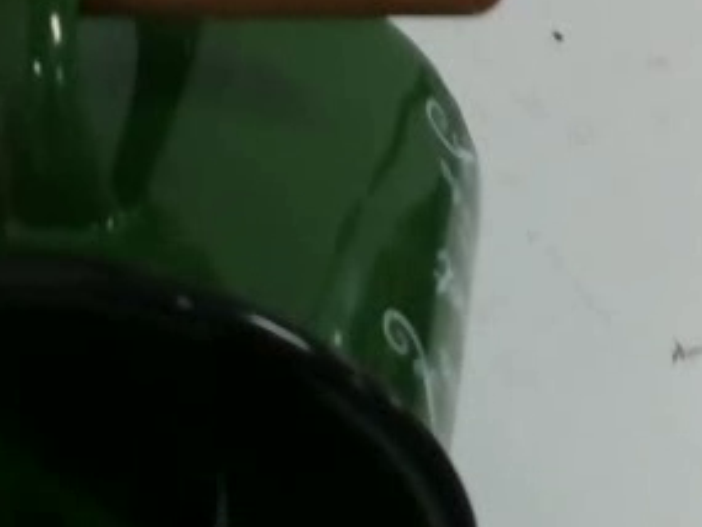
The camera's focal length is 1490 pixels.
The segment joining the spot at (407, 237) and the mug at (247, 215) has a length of 25 millimetres.
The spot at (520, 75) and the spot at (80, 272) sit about 260 millimetres from each other.
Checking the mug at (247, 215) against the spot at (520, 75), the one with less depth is the mug at (247, 215).
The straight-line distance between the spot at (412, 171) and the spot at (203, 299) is 49 millimetres.
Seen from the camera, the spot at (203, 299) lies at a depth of 160 millimetres.
